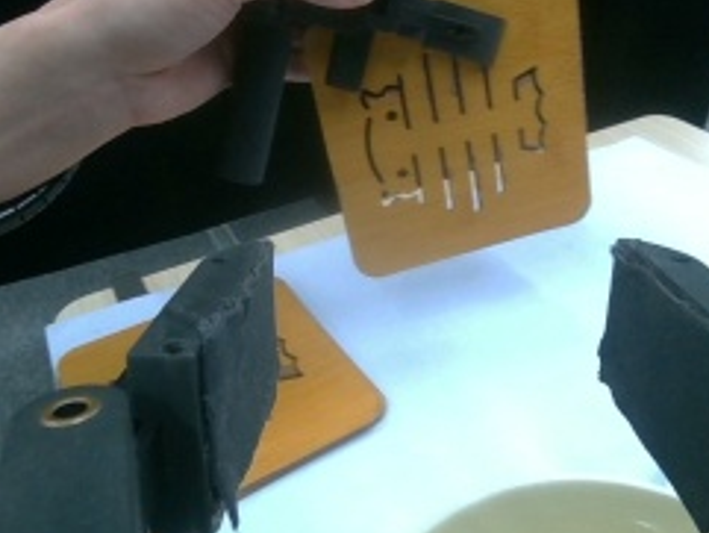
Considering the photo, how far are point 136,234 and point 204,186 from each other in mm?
169

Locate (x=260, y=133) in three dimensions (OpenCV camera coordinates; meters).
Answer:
(-0.045, -0.064, 0.310)

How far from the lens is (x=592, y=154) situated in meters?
0.546

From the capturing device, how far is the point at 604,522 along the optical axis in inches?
6.47

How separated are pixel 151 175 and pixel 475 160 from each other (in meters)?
1.062

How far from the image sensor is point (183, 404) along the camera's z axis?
70mm

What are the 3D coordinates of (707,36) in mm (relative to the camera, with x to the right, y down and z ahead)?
(779, -506, 1349)

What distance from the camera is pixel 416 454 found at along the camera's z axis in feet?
1.038

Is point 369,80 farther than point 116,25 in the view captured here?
Yes

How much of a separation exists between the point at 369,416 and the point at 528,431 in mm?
80

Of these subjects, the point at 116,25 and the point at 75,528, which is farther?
the point at 116,25

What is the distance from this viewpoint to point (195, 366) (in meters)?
0.069

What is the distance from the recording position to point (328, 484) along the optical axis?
12.12 inches

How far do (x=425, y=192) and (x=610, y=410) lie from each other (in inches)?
5.87

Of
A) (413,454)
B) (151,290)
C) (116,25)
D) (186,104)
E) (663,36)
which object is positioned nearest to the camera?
(116,25)

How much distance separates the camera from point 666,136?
1.980 feet

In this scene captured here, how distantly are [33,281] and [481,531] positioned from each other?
157.4 cm

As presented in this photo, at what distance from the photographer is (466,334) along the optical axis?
14.96 inches

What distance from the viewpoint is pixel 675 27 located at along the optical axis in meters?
1.407

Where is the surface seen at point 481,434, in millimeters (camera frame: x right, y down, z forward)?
(64, 84, 322)

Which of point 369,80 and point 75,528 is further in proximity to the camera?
point 369,80

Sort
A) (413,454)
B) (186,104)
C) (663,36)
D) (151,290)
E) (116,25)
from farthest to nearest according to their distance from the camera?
1. (663,36)
2. (151,290)
3. (413,454)
4. (186,104)
5. (116,25)

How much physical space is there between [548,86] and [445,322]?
5.88 inches
